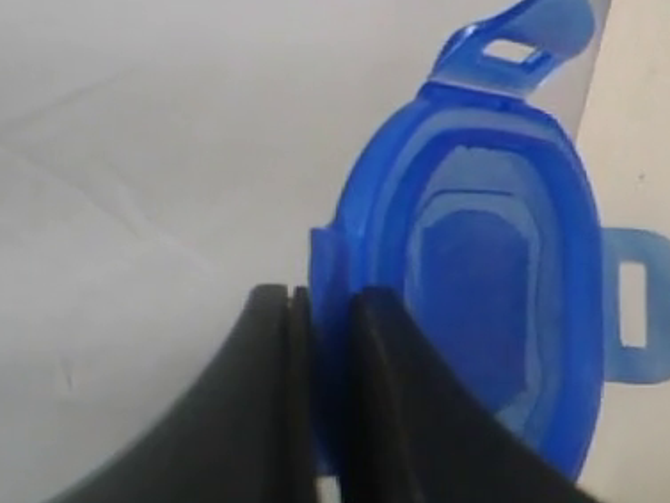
Q1. Which is more close to camera, the spot at [103, 436] or the spot at [363, 324]? Reply in plain English.
A1. Of the spot at [103, 436] and the spot at [363, 324], the camera is closer to the spot at [363, 324].

Q2. What's the camera depth reading for the spot at [203, 87] in cm? No need to be exact. Reply in plain English.
A2. The spot at [203, 87] appears at a camera distance of 42 cm.

Q3. What distance is the spot at [151, 137] from the camera at in cm? No need to be exact. Reply in plain English.
A3. The spot at [151, 137] sits 42 cm from the camera.

Q4. At what distance from the camera does the spot at [468, 477] appear in cm? No need to be exact. Reply in plain English.
A4. The camera is separated from the spot at [468, 477] by 7 cm.

Q5. Is the spot at [251, 384] more distant from the camera than 20 cm? Return a boolean.
A5. False

Q6. How far does the spot at [630, 429] lie from the point of view of this shot in cm? No need to be exact. Reply in plain English.
A6. The distance between the lens and the spot at [630, 429] is 46 cm.

Q7. How far apart, point to point, are the spot at [363, 324] and the spot at [103, 436] in cm? No need to be exact. Reply in plain English.
A7. In the real scene, the spot at [363, 324] and the spot at [103, 436] are separated by 38 cm, point to point.

